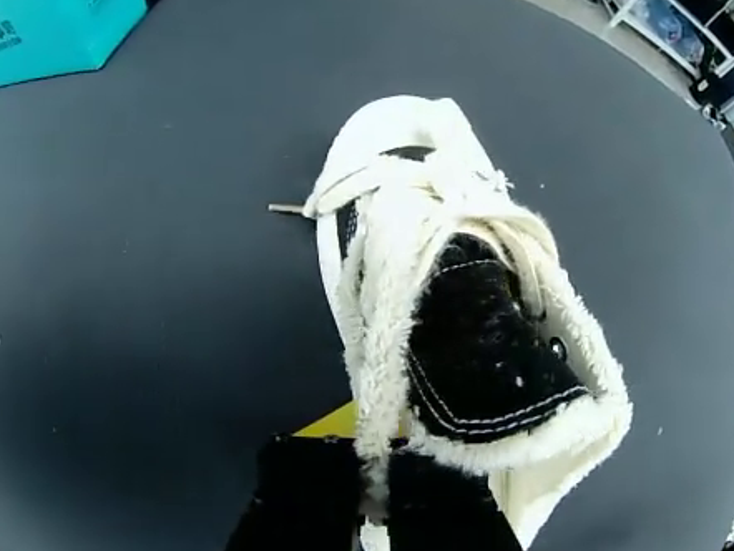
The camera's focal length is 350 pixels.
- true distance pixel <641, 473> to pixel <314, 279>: 11in
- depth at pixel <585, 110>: 10in
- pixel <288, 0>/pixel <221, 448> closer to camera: pixel <221, 448>
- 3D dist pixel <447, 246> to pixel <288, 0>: 11in
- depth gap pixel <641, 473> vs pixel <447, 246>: 3in
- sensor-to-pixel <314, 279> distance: 7in
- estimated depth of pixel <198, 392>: 6in
